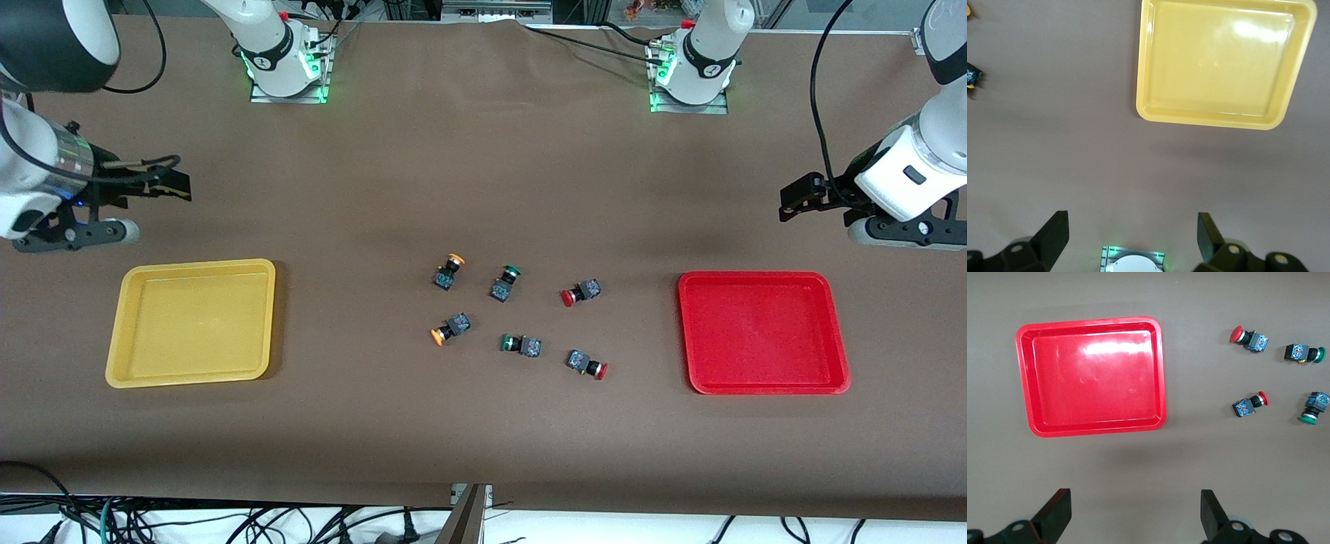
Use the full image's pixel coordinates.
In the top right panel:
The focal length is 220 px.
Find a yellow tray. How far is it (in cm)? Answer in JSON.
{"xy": [1225, 62], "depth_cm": 47.2}
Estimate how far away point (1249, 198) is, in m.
0.60
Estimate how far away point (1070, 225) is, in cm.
64.7
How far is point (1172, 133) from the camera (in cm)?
53.4
